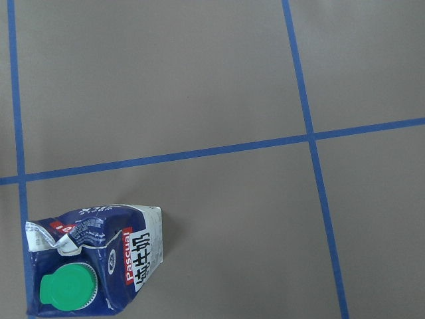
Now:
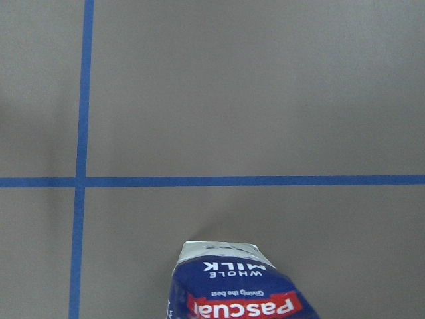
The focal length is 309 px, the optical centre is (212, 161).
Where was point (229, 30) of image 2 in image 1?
[122, 48]
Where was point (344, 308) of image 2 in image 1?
[232, 244]
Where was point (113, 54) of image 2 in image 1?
[35, 79]
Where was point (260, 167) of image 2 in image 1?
[157, 148]
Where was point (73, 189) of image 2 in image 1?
[17, 184]
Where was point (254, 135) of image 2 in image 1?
[150, 125]
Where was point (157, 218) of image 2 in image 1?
[82, 198]
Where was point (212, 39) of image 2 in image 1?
[110, 57]
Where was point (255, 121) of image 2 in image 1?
[149, 115]
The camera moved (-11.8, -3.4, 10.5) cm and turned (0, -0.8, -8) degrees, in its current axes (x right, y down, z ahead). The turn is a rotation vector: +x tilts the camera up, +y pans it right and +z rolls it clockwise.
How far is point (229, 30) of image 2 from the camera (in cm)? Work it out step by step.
Match in image 1: (122, 48)
Lens distortion: small
Corrected for the turn = (122, 48) rotated by (0, 0.8, 8) degrees = (143, 37)
Disparity in x = 143 − 229 = -86 px
Pixels from centre = 143 − 212 = -69 px
Depth = (focal length × move right − pixels from centre × move ahead) / disparity = (309 × (-11.8) − (-69) × 10.5) / (-86) = (-3646.2 − (-724.5)) / (-86) = -2921.7 / (-86) = 34.0 cm
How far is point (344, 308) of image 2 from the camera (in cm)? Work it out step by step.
Match in image 1: (232, 244)
Lens distortion: small
Corrected for the turn = (232, 244) rotated by (0, 0.8, 8) degrees = (225, 246)
Disparity in x = 225 − 344 = -119 px
Pixels from centre = 225 − 212 = 13 px
Depth = (focal length × move right − pixels from centre × move ahead) / disparity = (309 × (-11.8) − 13 × 10.5) / (-119) = (-3646.2 − 136.5) / (-119) = -3782.7 / (-119) = 31.8 cm
